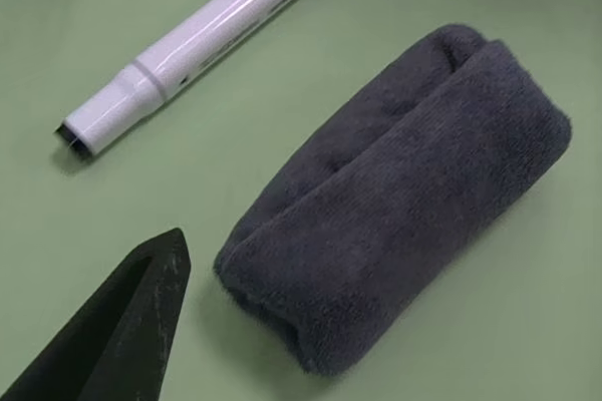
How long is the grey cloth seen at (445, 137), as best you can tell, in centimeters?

Around 11.3 cm

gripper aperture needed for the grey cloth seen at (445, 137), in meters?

Around 0.057 m

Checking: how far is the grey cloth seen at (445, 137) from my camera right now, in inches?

Around 7.5 in

